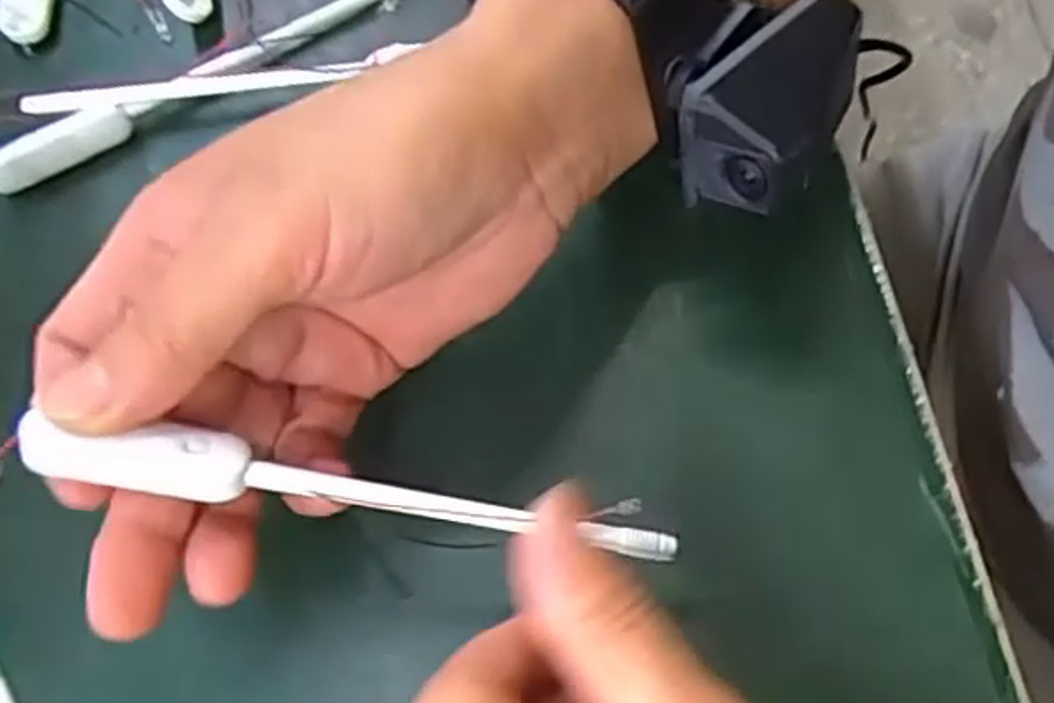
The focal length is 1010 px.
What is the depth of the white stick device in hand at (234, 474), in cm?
23.4
